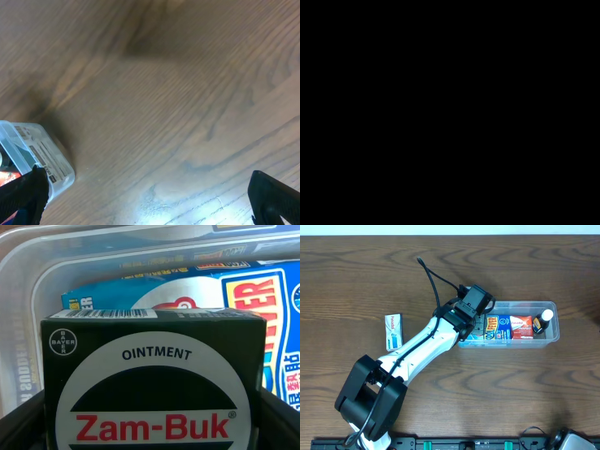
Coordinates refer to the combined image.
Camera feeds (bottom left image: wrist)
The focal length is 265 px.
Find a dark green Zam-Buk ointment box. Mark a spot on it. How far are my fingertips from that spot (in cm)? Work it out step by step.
Where the fingertips would meet: at (143, 397), depth ≈ 9.5 cm
Dark green Zam-Buk ointment box: at (153, 377), depth ≈ 7.2 cm
Forward = object depth - fingertip depth = 7.2 - 9.5 = -2.3 cm
Right of the fingertips ≈ 0.3 cm
Down from the fingertips ≈ -1.4 cm
Straight-line distance = sqrt(forward^2 + right^2 + down^2) = sqrt((-2.3)^2 + 0.3^2 + (-1.4)^2) = 2.7 cm
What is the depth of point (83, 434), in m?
0.072
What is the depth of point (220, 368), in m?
0.072
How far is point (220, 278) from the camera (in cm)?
16.0
